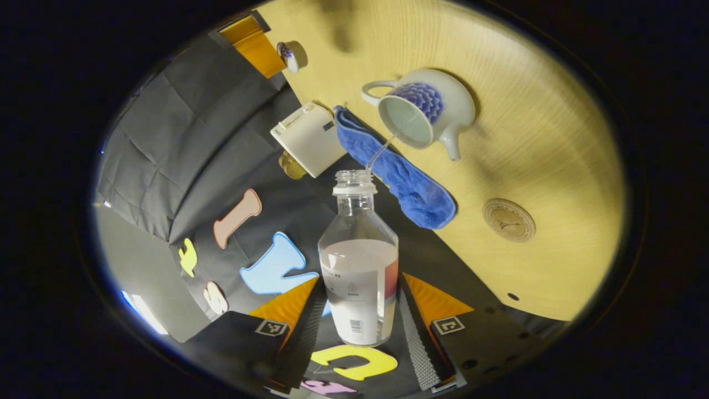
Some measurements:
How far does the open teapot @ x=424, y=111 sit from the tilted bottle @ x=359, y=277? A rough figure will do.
Approx. 135 millimeters.
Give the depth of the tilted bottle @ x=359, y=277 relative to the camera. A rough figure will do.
Approx. 99 millimeters.
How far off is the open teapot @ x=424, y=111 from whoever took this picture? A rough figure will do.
Approx. 104 millimeters.
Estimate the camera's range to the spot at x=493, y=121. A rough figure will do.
Approx. 118 millimeters.
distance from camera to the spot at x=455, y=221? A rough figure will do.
Approx. 365 millimeters.
